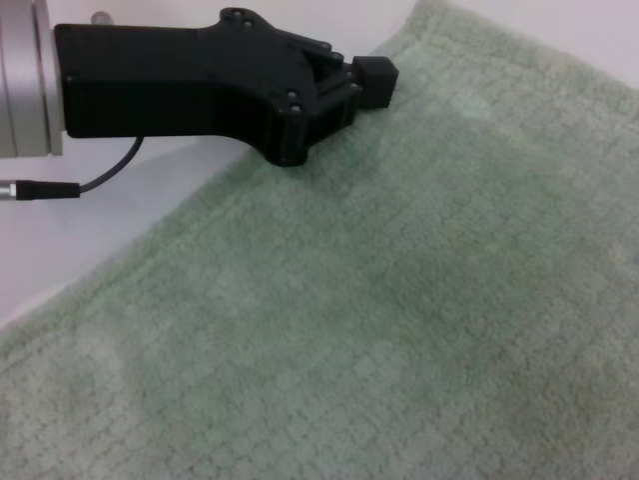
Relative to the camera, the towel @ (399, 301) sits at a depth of 24.5 centimetres.
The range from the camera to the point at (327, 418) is 22.5 centimetres.
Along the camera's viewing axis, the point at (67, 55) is 22.4 centimetres out.
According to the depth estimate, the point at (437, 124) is 28.9 centimetres from the camera.
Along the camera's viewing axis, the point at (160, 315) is 26.4 centimetres out.
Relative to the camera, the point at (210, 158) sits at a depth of 30.9 centimetres.
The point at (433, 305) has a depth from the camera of 24.1 centimetres.
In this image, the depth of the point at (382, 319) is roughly 24.2 centimetres.
